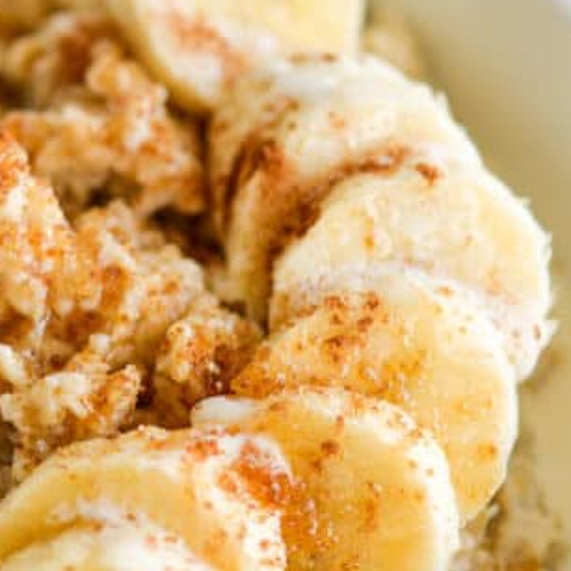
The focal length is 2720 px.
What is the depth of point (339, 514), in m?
0.288
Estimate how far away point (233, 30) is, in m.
0.346
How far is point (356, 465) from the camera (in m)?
0.287
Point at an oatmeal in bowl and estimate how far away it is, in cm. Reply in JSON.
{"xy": [97, 406], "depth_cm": 29.5}
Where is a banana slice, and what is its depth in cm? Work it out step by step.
Pixel: (160, 493)
Opposite edges: (0, 504), (279, 504)
Apparent size = 279 - 0 = 279 px
Actual size ≈ 2.9 cm
Depth = focal length * actual size / apparent size = 2720 * 2.9 / 279 = 28.3 cm
